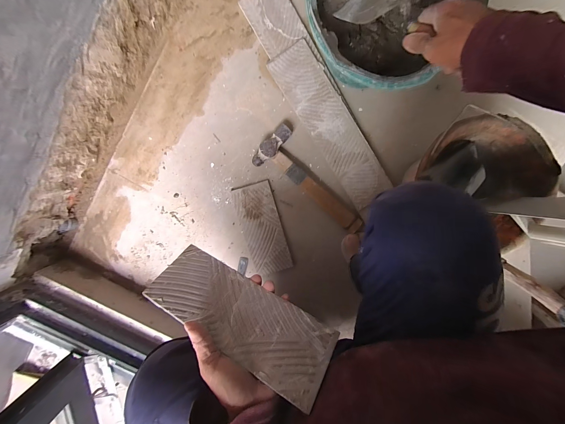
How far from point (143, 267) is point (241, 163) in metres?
0.363

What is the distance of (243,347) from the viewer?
29.1 cm

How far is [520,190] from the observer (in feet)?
1.566

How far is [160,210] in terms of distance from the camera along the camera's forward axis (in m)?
0.580

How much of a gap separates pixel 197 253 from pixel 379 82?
394 mm

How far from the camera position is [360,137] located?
53.9 centimetres

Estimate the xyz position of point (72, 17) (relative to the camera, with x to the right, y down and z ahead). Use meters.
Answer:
(-0.299, -0.277, 0.339)

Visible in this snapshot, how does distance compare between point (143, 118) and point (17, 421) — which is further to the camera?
point (143, 118)

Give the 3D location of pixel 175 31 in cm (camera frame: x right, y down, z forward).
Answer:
(-23.5, -39.7, 52.1)

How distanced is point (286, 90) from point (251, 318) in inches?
18.32

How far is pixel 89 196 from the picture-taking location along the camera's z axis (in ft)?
1.893

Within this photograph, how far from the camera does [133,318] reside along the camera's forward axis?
0.537m

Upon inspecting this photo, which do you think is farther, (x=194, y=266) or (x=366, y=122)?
(x=366, y=122)

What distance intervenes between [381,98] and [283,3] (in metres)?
0.293

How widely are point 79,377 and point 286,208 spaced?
1.765ft

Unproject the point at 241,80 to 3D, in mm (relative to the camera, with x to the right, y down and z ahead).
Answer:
(-93, -297, 538)

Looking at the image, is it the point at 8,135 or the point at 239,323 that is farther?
the point at 8,135

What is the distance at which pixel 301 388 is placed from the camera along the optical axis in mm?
269

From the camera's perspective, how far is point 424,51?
12.38 inches

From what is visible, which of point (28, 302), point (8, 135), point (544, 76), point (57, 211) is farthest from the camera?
point (57, 211)

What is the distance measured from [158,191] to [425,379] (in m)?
0.598

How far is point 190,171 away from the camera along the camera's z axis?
22.37 inches

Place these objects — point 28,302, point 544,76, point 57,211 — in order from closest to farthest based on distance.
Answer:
point 544,76 < point 28,302 < point 57,211
